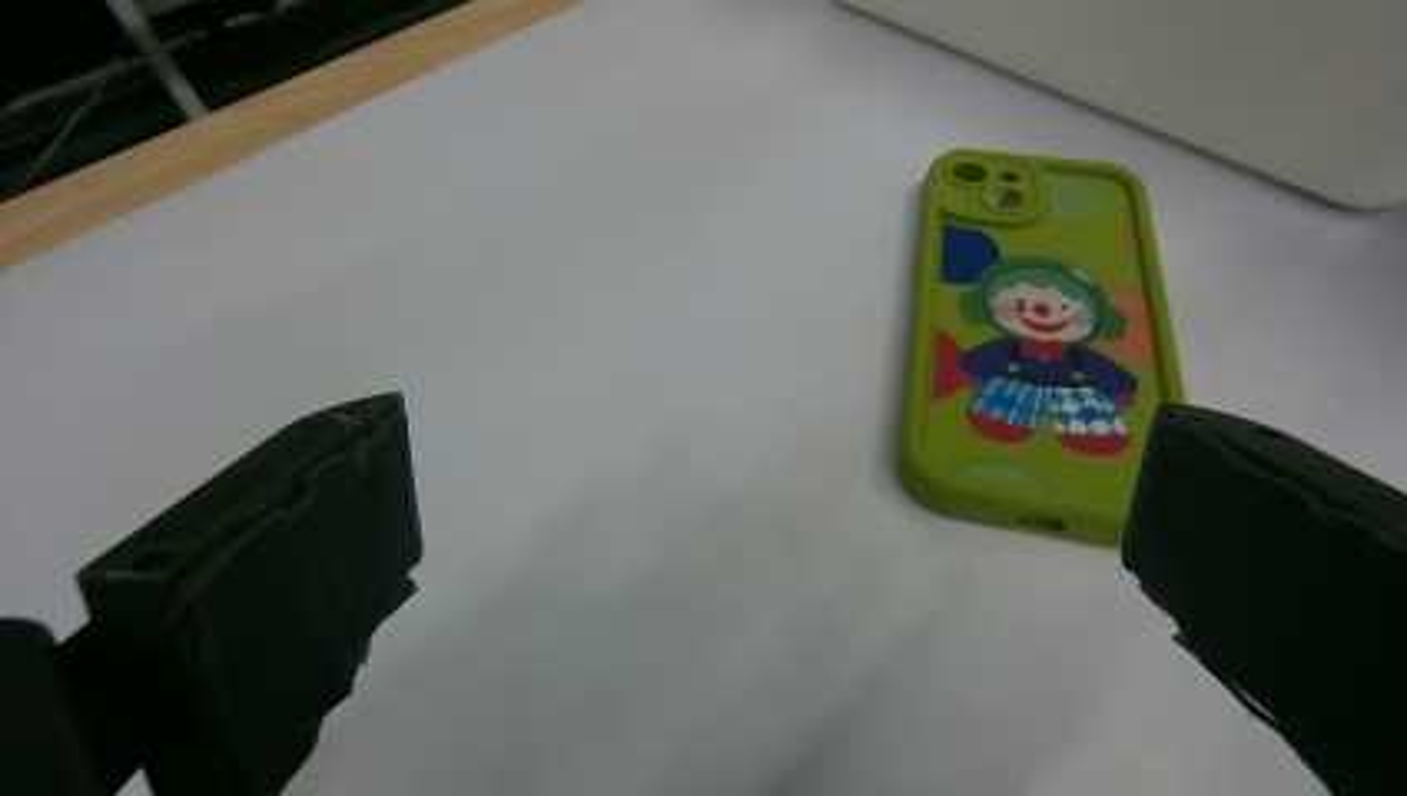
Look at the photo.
The width of the phone case near <1033, 343> is 76 mm.
The phone case near <1033, 343> lies at roughly 214 mm from the camera.
